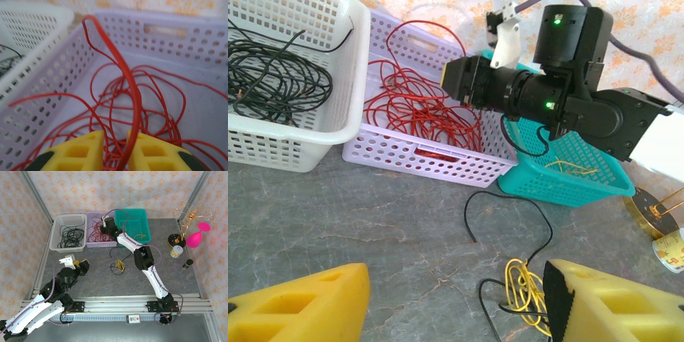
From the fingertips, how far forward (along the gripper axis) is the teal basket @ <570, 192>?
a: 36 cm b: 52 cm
a
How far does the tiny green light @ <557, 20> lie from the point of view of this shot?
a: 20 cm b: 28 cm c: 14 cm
b
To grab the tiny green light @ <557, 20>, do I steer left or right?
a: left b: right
b
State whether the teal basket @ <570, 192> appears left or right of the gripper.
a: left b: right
b
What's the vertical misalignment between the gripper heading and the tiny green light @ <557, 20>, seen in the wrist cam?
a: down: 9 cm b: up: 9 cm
b
